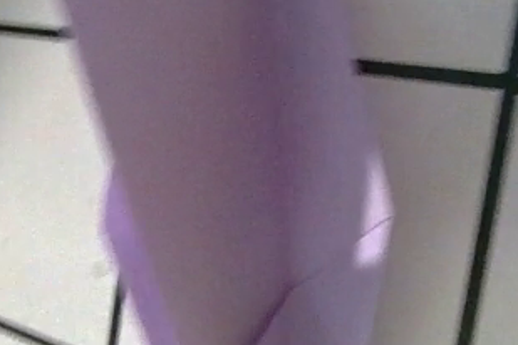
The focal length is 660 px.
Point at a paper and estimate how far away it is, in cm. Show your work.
Location: (248, 213)
Endpoints: (116, 251), (386, 191)
Apparent span = sqrt((386 - 116)^2 + (251 - 191)^2) = 277 px
Physical span: about 6.6 cm
Depth = focal length * physical span / apparent span = 660 * 6.6 / 277 = 15.7 cm
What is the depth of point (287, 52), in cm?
17.3
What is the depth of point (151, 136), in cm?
13.3
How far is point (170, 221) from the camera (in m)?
0.137
